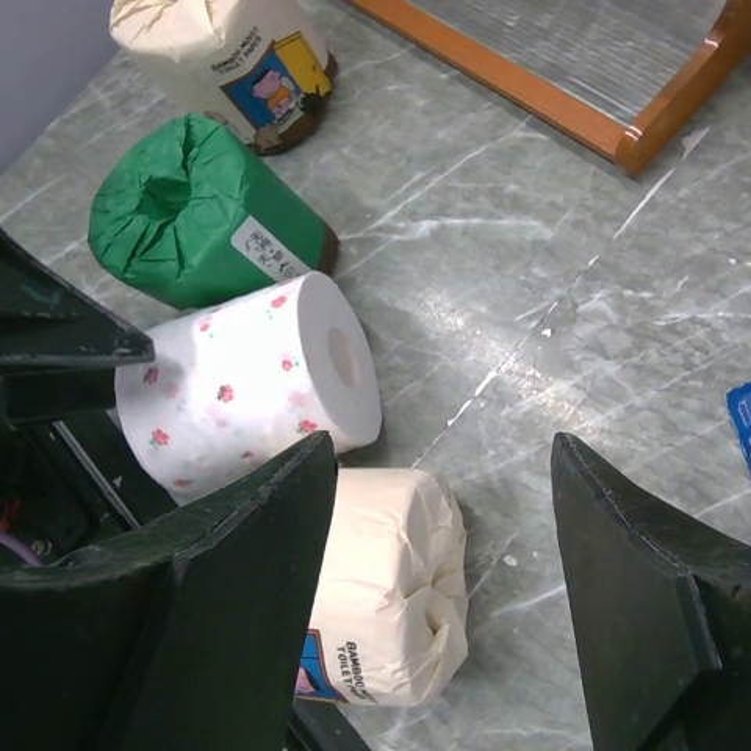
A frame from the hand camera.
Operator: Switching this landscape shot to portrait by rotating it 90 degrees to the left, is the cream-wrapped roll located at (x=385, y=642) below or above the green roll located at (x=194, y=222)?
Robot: above
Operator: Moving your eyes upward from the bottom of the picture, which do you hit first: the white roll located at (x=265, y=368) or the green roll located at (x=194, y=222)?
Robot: the white roll
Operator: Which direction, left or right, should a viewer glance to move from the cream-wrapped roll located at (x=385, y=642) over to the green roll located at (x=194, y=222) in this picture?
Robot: left
